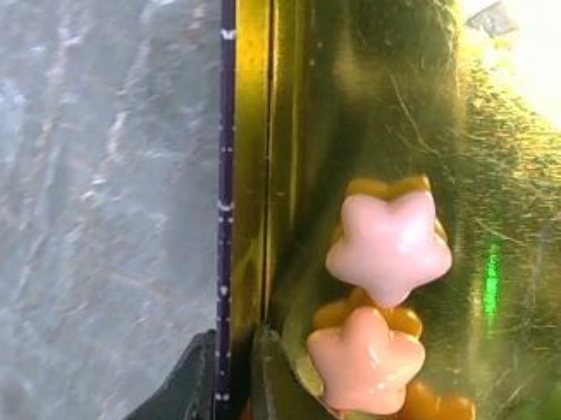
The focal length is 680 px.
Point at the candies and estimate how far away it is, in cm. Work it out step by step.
Position in the image: (388, 240)
Opposite edges: (328, 252), (448, 245)
Span in the image = √((448 − 328)² + (252 − 245)²) = 120 px
True span ≈ 2.7 cm
Distance from the camera = focal length × true span / span in the image = 680 × 2.7 / 120 = 15.3 cm
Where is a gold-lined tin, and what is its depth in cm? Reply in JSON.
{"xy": [456, 73], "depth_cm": 14.6}
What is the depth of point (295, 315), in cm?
16.8
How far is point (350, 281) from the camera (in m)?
0.156
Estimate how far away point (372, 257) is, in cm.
14.9
